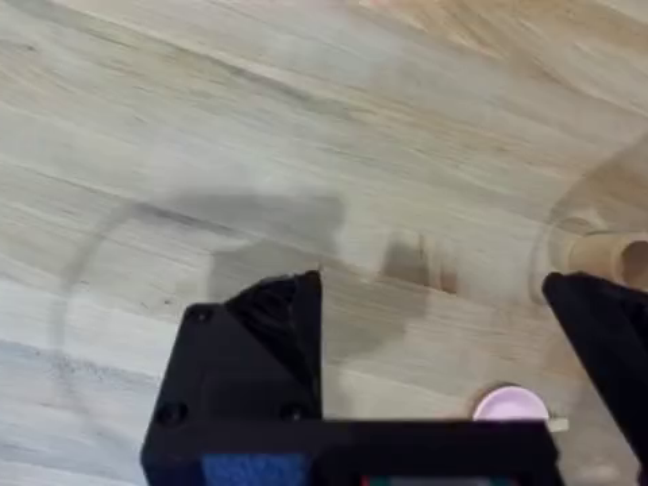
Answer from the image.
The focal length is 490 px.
Operator: Let me know the depth of the surface at (226, 180). (Unit: centimetres) Just the number.
Robot: 43.0
Operator: What's the as-the-crow-flies distance from the surface at (132, 286) to the surface at (477, 276) (centimetres)? Just the number.
Robot: 31.2
Operator: Please report how much more distance separates the camera from the surface at (589, 56) than from the surface at (53, 49). (Unit: centimetres) Just the number.
Robot: 8.2
Operator: Could you tell me how far apart the surface at (436, 100) and the surface at (496, 65) really are (centimetres)? Just the number.
Robot: 7.0
Operator: Tell me how far it is between the surface at (53, 49) and the surface at (589, 56). (Unit: centimetres) Just the number.
Robot: 49.5
Operator: what is distance of the surface at (496, 65) to the camera
(Unit: centimetres) Just the number.
Robot: 47.4
Operator: 90 cm: is the surface at (436, 100) farther than that from the camera? (Y/N)
Robot: N
